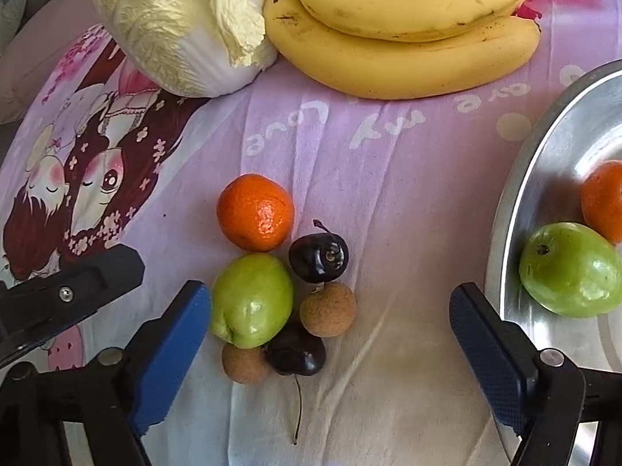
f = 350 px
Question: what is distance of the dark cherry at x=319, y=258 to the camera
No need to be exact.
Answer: 15 cm

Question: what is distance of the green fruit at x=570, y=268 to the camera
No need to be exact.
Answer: 10 cm

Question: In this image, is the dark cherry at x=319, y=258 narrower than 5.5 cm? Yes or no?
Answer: Yes

